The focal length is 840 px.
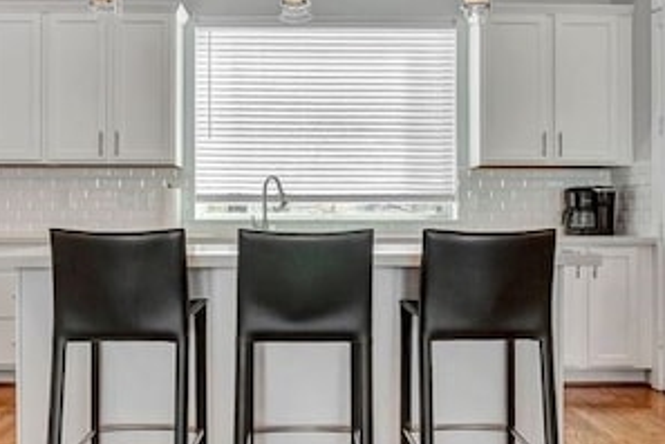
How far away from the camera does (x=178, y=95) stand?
5.15m

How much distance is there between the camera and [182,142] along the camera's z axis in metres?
5.38

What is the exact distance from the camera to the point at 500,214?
5592 mm

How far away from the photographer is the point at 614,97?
5.28 meters

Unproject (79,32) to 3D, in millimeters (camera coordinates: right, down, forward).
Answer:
(-1547, -1154, 5097)

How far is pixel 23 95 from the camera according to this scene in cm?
510

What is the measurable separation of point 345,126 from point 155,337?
134 inches

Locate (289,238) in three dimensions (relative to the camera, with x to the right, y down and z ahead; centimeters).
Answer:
(-12, 5, 241)

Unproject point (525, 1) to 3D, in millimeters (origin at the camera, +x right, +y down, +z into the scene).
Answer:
(1257, -1444, 5555)

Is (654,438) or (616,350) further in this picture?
(616,350)

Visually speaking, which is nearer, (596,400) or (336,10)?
(596,400)

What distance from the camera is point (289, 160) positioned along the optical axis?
556 cm

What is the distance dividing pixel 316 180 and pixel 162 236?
10.6 feet

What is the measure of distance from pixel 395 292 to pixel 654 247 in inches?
99.7

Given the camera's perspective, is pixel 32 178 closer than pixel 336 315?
No

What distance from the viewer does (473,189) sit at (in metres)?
5.59

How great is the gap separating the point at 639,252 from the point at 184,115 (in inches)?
116

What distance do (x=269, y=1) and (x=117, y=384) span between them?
333 cm

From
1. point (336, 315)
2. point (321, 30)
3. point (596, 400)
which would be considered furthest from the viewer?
point (321, 30)

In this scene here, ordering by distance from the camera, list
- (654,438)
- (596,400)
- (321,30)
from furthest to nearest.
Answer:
1. (321,30)
2. (596,400)
3. (654,438)

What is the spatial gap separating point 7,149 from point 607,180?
3.84 metres

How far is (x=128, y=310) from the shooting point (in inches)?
93.8

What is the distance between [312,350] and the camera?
2.88 m
